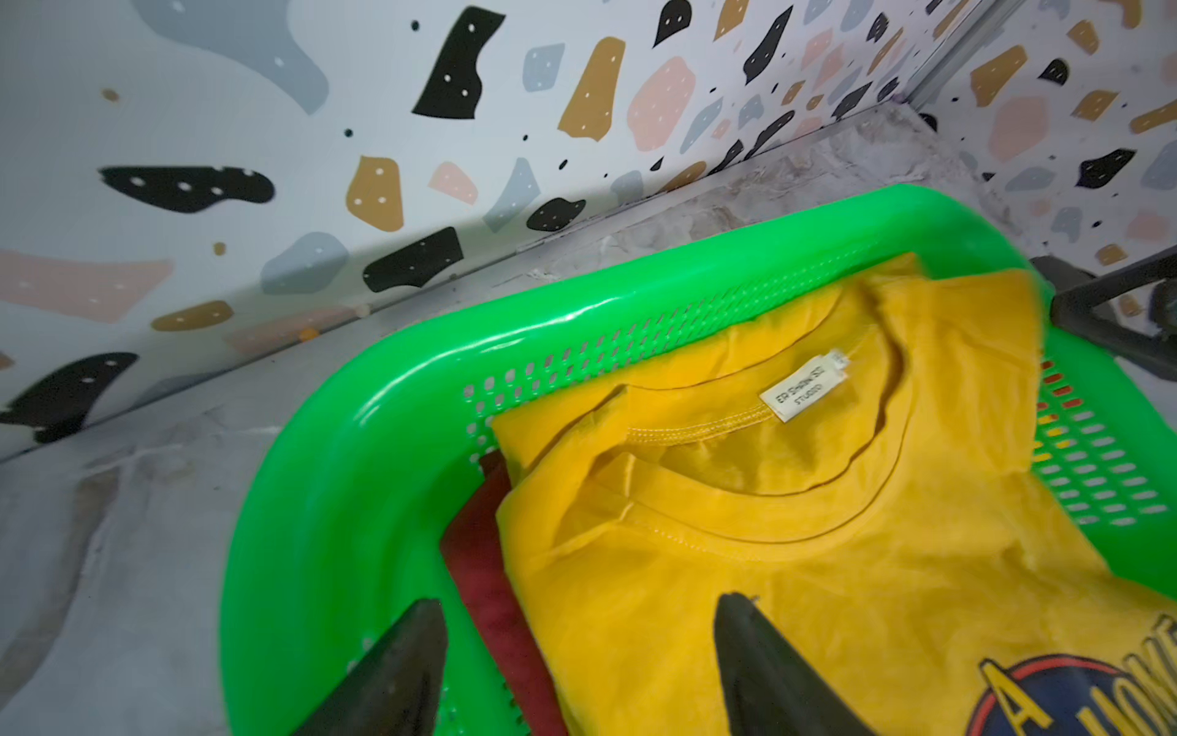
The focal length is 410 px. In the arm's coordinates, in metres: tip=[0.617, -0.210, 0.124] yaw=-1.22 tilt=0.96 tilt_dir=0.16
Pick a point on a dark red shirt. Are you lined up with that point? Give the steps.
Dark red shirt: at (485, 574)
Going straight down, the gripper lands at: (542, 608)
Gap right in the image ≈ -0.020 m
Gap up in the image ≈ 0.010 m
Image right, in the arm's axes = (cos(yaw), sin(yaw)) = (cos(-1.22), sin(-1.22)) = (0.344, -0.939)
Image up, in the arm's axes = (-sin(yaw), cos(yaw)) = (0.939, 0.344)
Move = gap right × image right + gap up × image up = -0.020 × (0.344, -0.939) + 0.010 × (0.939, 0.344) = (0.003, 0.022) m
Goal = tip + move = (0.617, -0.210) + (0.003, 0.022) = (0.620, -0.188) m
Length of the move = √(0.003² + 0.022²) = 0.022 m
Lined up (within 0.02 m)? 0.022 ≥ 0.02, so no
